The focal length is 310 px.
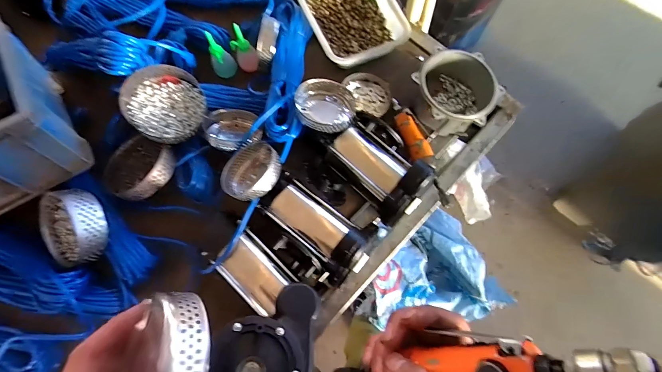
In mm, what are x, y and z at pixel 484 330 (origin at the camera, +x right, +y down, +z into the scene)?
(586, 551, 1188)

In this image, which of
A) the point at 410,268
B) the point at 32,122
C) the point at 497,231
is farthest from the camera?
the point at 497,231

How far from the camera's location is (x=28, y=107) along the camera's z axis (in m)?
0.45

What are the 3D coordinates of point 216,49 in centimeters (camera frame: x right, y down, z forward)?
(-23.6, -28.1, 64.3)

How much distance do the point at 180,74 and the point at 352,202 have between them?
1.329ft

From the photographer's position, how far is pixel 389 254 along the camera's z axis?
0.60 meters

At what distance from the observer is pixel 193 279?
561mm

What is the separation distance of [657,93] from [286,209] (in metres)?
1.76

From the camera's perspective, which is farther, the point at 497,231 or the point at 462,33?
the point at 497,231

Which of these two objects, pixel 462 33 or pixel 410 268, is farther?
pixel 462 33

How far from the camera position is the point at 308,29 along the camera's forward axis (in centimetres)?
67.7

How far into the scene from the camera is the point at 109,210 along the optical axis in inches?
22.95

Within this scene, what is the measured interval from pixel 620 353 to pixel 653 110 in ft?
6.56

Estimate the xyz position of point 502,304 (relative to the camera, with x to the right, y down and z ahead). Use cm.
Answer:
(54.3, 37.5, 98.6)

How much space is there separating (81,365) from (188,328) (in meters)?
0.08

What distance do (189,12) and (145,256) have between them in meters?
0.57

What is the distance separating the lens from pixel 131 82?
563 mm

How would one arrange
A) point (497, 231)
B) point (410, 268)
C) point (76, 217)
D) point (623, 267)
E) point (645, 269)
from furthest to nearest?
1. point (497, 231)
2. point (623, 267)
3. point (645, 269)
4. point (410, 268)
5. point (76, 217)

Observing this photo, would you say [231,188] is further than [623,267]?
No

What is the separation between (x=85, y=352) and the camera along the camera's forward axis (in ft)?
0.74

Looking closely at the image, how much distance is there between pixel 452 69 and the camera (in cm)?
64.9

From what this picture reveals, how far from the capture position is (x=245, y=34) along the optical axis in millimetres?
731

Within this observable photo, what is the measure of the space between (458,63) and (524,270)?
1267mm
